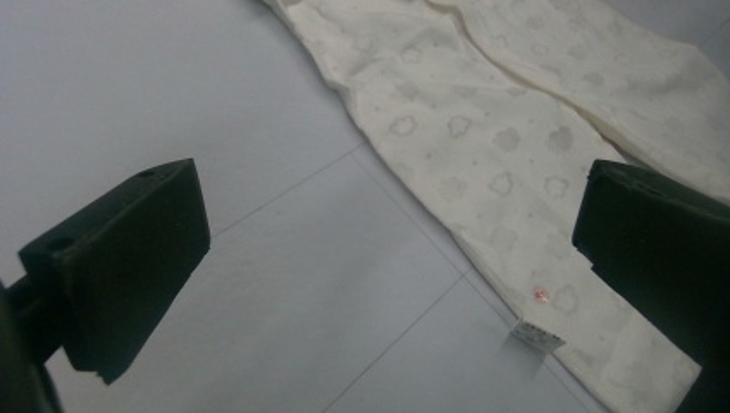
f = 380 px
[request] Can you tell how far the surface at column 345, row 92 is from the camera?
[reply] Roughly 0.226 m.
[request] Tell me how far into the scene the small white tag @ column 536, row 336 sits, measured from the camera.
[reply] Roughly 0.172 m.
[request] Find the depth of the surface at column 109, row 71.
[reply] Roughly 0.211 m.
